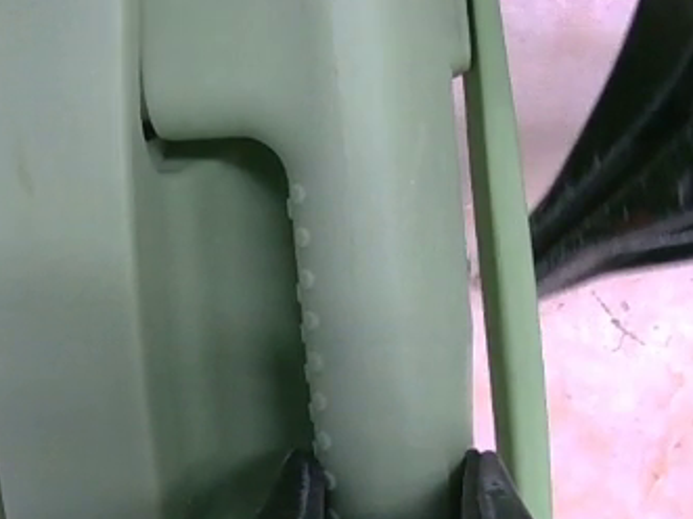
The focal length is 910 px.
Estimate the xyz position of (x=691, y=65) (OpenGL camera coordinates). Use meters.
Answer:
(0.068, 0.038, -0.177)

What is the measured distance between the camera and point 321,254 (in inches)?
5.01

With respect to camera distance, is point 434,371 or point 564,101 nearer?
point 434,371

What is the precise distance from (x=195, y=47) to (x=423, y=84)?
3.2 cm

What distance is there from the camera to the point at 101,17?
12.0cm

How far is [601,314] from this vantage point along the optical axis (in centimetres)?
37.1

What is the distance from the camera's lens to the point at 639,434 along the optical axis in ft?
1.24

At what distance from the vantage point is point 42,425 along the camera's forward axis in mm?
123

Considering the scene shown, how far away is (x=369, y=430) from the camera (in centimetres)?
12.8

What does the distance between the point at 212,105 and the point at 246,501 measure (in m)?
0.06

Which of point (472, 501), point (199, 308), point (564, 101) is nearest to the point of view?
point (472, 501)

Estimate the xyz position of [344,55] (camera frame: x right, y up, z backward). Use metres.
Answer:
(0.000, 0.027, -0.124)

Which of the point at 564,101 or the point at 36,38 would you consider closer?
the point at 36,38

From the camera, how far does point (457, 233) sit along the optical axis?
13.7 cm

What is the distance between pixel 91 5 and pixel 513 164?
9.1 centimetres

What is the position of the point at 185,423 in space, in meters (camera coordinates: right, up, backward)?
(-0.023, -0.024, -0.130)

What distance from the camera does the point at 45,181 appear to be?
0.395 feet

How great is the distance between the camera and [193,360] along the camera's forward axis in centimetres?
13.2

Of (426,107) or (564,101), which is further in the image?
(564,101)

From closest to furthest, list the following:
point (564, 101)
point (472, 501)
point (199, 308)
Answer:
point (472, 501) → point (199, 308) → point (564, 101)

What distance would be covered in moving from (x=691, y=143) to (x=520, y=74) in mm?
184

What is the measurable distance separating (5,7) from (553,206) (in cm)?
14.5
